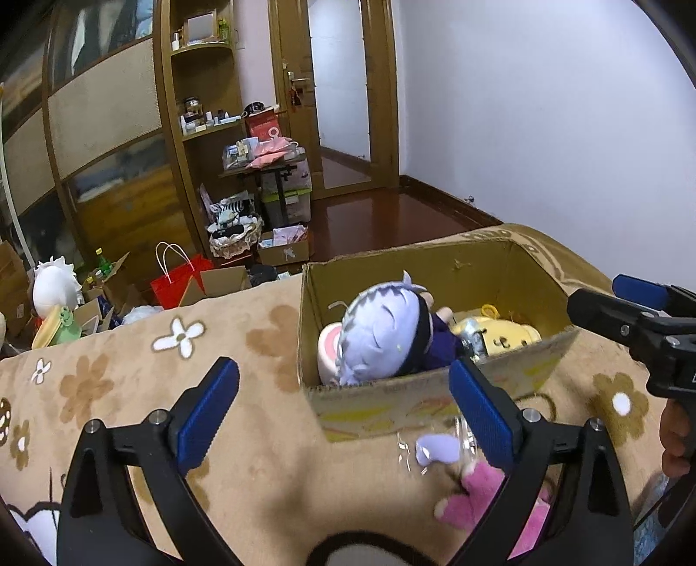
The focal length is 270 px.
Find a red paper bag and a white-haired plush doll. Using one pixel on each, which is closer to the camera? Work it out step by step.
Red paper bag: pixel (168, 288), depth ~ 70.8 cm
White-haired plush doll: pixel (390, 333), depth ~ 15.3 cm
Compare the depths: 15.3 < 70.8
Closer to the camera: white-haired plush doll
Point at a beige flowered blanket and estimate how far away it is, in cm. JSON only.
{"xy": [272, 484], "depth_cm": 18.7}
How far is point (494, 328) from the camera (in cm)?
24.6
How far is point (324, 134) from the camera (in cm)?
173.3
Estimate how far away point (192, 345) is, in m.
0.330
